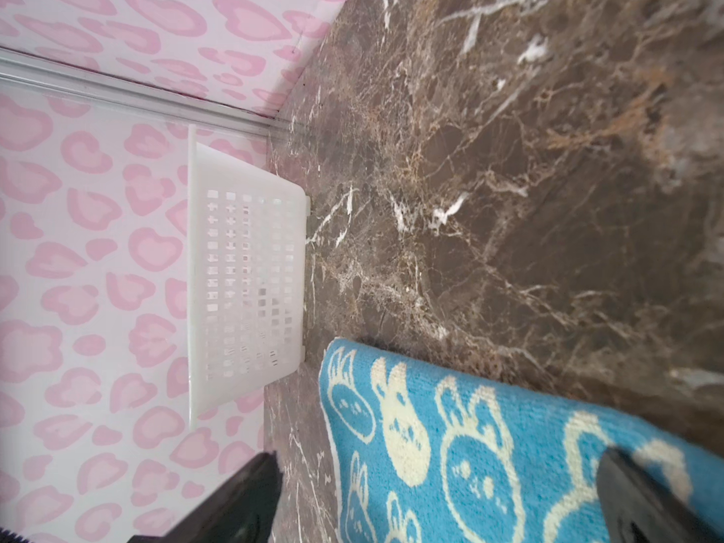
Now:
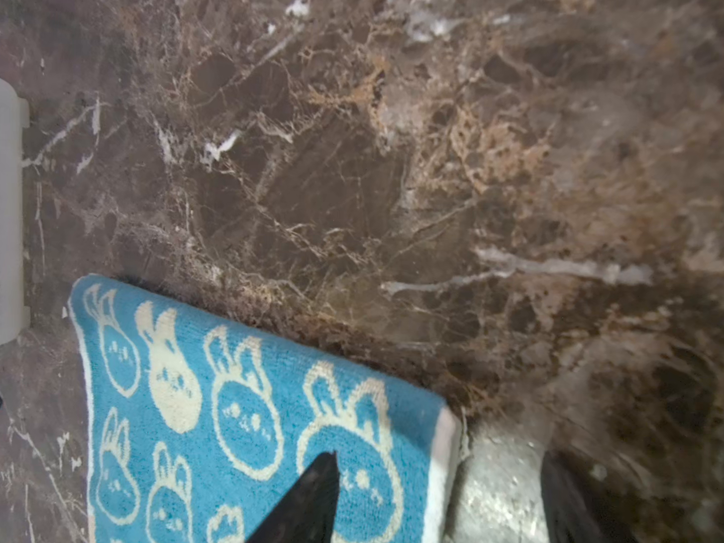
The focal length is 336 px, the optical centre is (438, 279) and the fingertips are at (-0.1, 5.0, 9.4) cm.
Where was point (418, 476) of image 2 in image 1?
out of view
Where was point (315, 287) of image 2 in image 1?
[560, 361]
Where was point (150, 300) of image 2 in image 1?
[383, 356]
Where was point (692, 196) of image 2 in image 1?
out of view
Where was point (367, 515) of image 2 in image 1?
out of view
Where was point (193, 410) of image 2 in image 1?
[422, 464]
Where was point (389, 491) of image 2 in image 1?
out of view
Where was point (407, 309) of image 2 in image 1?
out of view
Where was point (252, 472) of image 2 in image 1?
out of view
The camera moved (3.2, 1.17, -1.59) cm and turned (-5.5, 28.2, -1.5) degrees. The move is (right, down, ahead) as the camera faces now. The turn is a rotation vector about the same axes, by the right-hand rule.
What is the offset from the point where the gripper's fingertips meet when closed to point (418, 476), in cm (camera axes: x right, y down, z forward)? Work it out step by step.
Same point in image 1: out of view, so can't triangulate
Estimated depth ≈ 10.9 cm
Right of the camera ≈ -0.6 cm
Down from the camera ≈ 6.0 cm
From the fingertips = (right, down, depth) - fingertips = (-0.6, 6.0, 10.9) - (-0.1, 5.0, 9.4) = (-0.5, 1.0, 1.5) cm
Between the fingers? maybe
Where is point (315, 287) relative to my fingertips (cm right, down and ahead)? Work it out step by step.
Same point in image 1: (560, 361)
Lens distortion: small
With the camera's turn undone = (560, 361) rotated by (5.5, -28.2, 1.5) degrees = (387, 325)
Parallax in x = 387 - 315 = 72 px
Pixels from centre = 387 - 438 = -51 px
Depth = (focal length * move right - pixels from centre * move ahead) / parallax = (336 * 3.2 - (-51) * (-1.59)) / 72 = (1075.2 - 81.09) / 72 = 994.11 / 72 = 13.8 cm
Right of the camera = (x - centre x) * depth / focal length = (315 - 438) * 13.8 / 336 = -5.1 cm
Down from the camera = (y - centre y) * depth / focal length = (287 - 279) * 13.8 / 336 = 0.3 cm
From the fingertips = (right, down, depth) - fingertips = (-5.1, 0.3, 13.8) - (-0.1, 5.0, 9.4) = (-5.0, -4.7, 4.4) cm
Between the fingers? no
